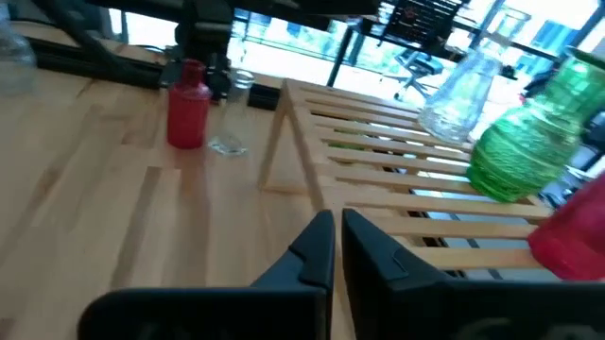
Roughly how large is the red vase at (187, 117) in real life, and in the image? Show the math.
Physical span ≈ 13.2 cm
Edge pixels: (184, 149), (194, 59)
Apparent span = √((194 − 184)² + (149 − 59)²) = 91 px
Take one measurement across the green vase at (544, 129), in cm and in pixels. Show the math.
Physical span ≈ 5.5 cm
Edge pixels: (522, 106), (570, 156)
Apparent span = √((570 − 522)² + (156 − 106)²) = 69 px
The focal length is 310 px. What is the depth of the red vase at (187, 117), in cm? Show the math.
Depth = focal length × physical span ÷ apparent span = 310 × 13.2 ÷ 91 = 45.0 cm
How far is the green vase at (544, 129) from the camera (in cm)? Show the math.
Depth = focal length × physical span ÷ apparent span = 310 × 5.5 ÷ 69 = 24.7 cm
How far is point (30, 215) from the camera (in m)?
0.31
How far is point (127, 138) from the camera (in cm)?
44.9
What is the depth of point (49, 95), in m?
0.47
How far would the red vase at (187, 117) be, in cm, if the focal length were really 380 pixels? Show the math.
Depth = focal length × physical span ÷ apparent span = 380 × 13.2 ÷ 91 = 55.1 cm
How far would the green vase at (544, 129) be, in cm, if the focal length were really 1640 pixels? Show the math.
Depth = focal length × physical span ÷ apparent span = 1640 × 5.5 ÷ 69 = 130.7 cm
